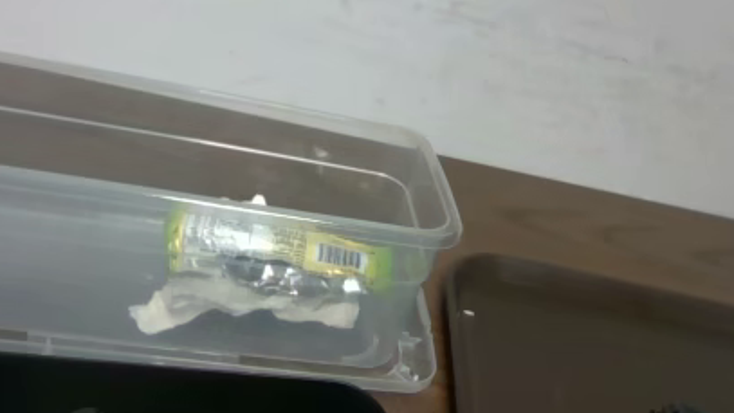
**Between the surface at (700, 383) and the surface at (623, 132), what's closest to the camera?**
surface at (700, 383)

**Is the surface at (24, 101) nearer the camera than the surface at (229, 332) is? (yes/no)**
No

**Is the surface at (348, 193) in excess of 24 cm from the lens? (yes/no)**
Yes

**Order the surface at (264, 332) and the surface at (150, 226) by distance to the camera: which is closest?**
surface at (150, 226)

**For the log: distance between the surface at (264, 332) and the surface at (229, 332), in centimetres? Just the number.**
1.8

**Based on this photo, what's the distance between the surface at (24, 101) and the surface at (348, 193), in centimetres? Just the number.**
21.0

